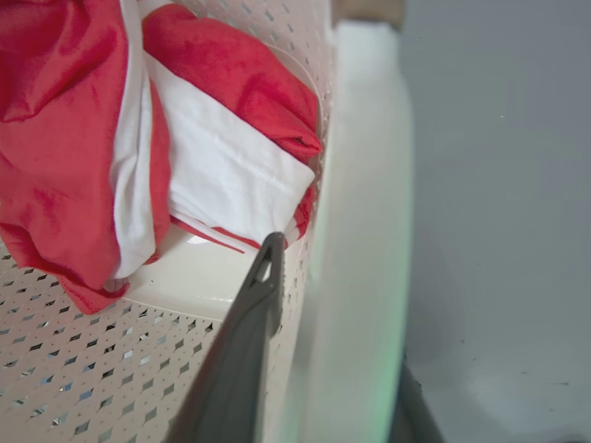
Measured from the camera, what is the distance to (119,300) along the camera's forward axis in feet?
0.747

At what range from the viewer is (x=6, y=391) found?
16.6cm

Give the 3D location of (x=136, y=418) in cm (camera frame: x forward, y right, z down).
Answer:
(16.9, -8.6, 10.6)

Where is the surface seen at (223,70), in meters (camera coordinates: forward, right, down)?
(0.166, -0.037, -0.078)

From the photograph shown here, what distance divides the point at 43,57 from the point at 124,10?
47 millimetres

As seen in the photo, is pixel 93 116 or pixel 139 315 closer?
pixel 93 116

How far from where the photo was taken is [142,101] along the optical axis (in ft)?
0.516

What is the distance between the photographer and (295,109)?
0.176m

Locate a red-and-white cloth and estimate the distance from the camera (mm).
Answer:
[221, 168], 168 mm

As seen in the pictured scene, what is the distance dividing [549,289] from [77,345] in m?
0.370

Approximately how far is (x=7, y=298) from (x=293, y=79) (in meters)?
0.237

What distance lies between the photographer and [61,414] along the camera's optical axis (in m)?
0.163

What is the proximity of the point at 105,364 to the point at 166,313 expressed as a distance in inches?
1.91

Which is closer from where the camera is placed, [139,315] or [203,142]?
[203,142]

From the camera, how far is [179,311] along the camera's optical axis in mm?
231

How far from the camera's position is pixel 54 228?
0.616ft

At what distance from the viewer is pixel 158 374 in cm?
19.2
